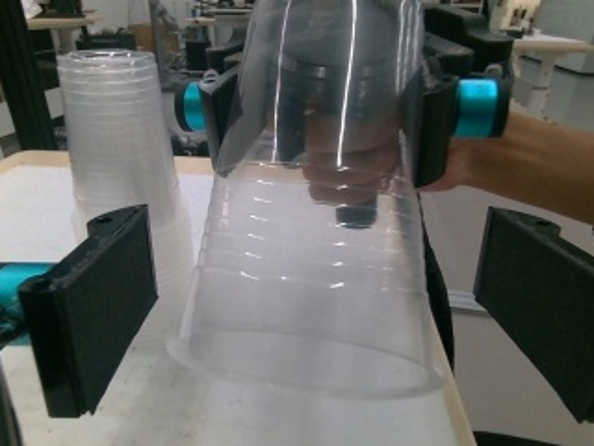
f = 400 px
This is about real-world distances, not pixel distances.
From the spot at x=583, y=342 to the spot at x=117, y=23 it is 3.831 meters.
The spot at x=117, y=23 sits 3.188 meters from the camera.
Along the camera's viewing axis, the spot at x=52, y=32 is 2.361 meters out.
The segment joining the spot at x=56, y=253 and the spot at x=39, y=136 has a length of 1.001 meters.
